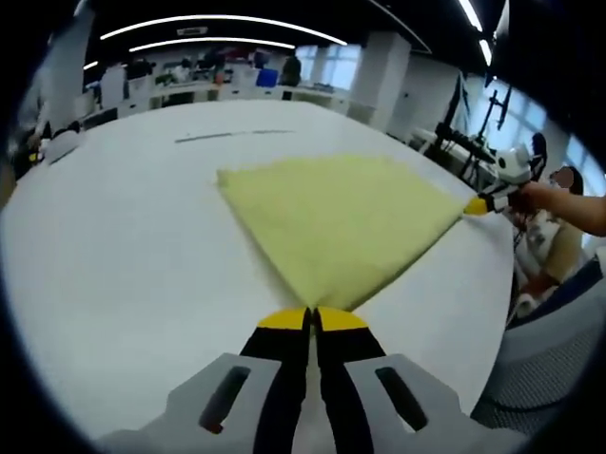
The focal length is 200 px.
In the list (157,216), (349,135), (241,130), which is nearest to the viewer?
(157,216)

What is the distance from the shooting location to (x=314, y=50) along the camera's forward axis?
411.1 centimetres

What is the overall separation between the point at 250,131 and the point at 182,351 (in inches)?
17.84

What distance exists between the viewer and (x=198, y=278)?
0.137 m

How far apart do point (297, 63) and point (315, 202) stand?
430.2 cm

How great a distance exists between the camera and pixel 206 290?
0.133m

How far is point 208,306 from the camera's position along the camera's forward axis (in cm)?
12.3

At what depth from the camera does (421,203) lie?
293mm

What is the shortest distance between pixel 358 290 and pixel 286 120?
58.0 centimetres

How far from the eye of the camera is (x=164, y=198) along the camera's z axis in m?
0.200

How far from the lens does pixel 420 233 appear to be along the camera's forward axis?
228 millimetres

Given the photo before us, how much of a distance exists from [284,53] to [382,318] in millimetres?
6089

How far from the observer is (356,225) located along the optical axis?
0.702 ft

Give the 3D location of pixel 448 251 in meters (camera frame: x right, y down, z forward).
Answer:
(0.190, 0.033, 0.214)

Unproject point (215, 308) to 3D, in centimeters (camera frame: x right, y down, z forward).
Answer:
(-6.1, 5.7, 12.4)

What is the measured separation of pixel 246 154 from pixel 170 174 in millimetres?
134

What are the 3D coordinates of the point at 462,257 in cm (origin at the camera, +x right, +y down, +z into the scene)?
(21.6, 4.3, 20.8)

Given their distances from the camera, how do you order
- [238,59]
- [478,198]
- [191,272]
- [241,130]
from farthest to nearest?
[238,59]
[241,130]
[478,198]
[191,272]

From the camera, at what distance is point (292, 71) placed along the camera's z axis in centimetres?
307.0

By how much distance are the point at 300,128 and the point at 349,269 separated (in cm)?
46.5

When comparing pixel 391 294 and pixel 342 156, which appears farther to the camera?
pixel 342 156

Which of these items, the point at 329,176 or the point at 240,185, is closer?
the point at 240,185
